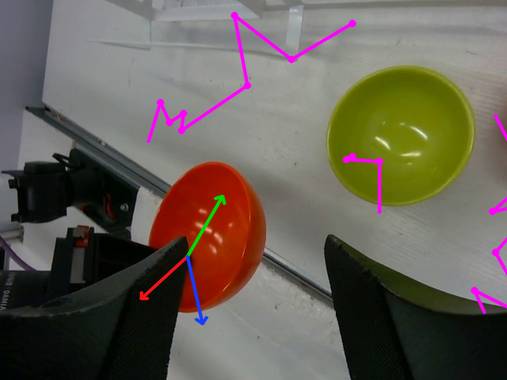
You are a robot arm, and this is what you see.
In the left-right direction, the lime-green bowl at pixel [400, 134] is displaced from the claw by 12.9 cm to the right.
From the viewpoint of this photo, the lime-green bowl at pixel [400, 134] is 28.2 cm away.
